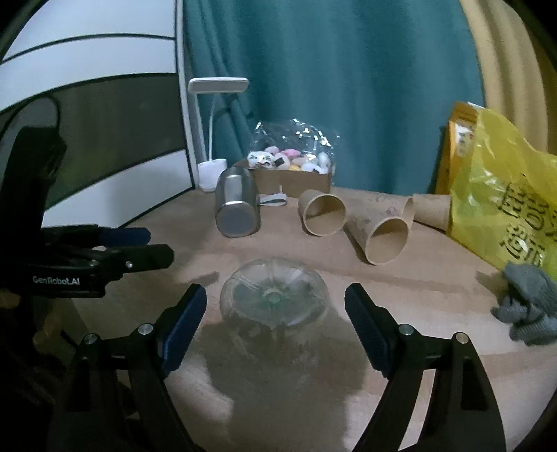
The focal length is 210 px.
In this image, the depth of point (338, 172) is roughly 54.7 cm.
From the viewpoint of this photo, point (287, 387) is 14.0 cm away.
Measured point to point, point (454, 233) and point (198, 311) are 40.1 cm apart.
Point (338, 298) has a depth from the camera of 22.5 cm.
The image puts point (454, 233) at a depth of 28.2 cm.
Point (123, 78) lies at roughly 31.7 cm from the camera.
Point (198, 311) has a depth from the camera of 9.9 cm.
Along the camera's viewing axis, point (191, 242) is 35.2 cm out.
